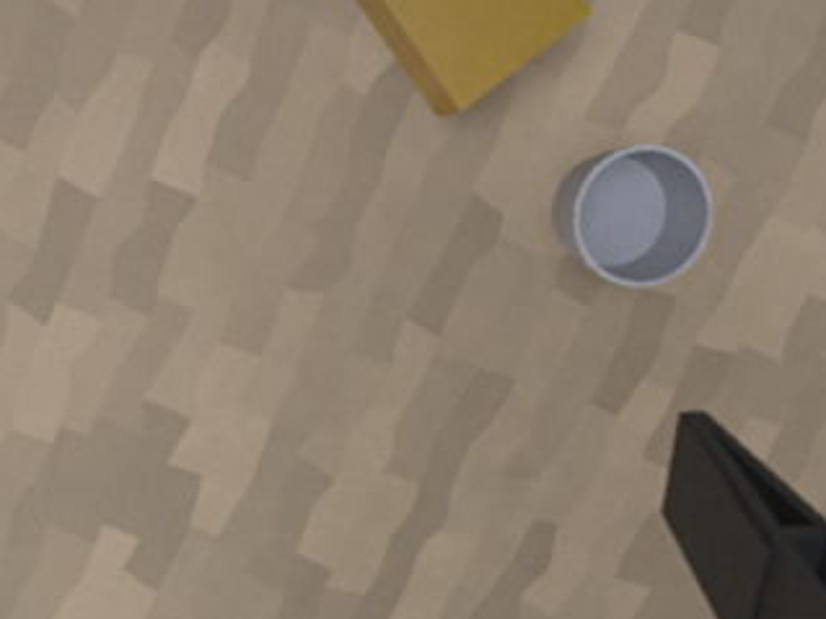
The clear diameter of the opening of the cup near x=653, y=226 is 5 cm.
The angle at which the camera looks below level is 79°.
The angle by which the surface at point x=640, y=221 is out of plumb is 90°.
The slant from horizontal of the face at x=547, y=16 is 0°.
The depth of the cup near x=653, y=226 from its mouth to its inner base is 3 cm.
